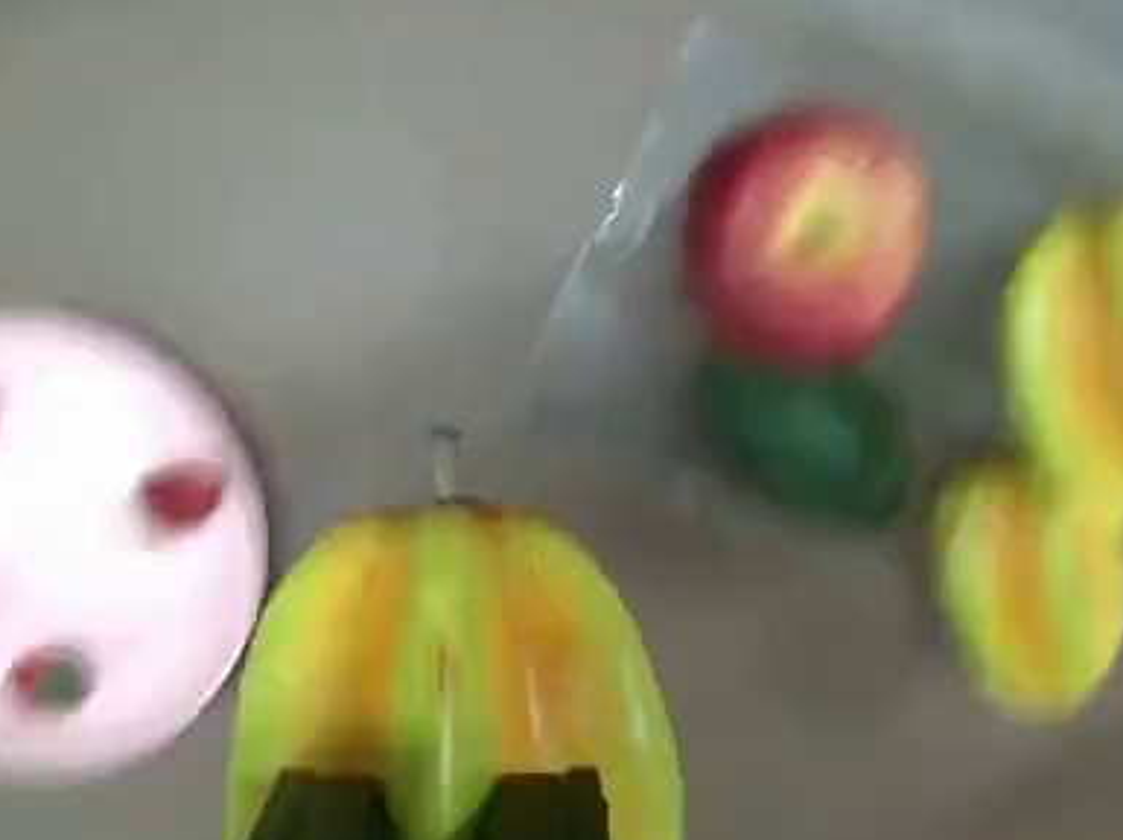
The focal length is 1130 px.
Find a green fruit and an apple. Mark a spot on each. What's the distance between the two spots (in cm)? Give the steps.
Green fruit: pixel (824, 441), depth ≈ 41.4 cm
Apple: pixel (809, 202), depth ≈ 32.4 cm
Gap across the image ≈ 7.3 cm
Depth gap = 41.4 - 32.4 = 9.0 cm
Distance = sqrt(gap across the image^2 + depth gap^2) = sqrt(7.3^2 + 9.0^2) = 11.6 cm
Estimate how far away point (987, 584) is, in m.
0.427
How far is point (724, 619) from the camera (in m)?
0.513
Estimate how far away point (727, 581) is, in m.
0.510
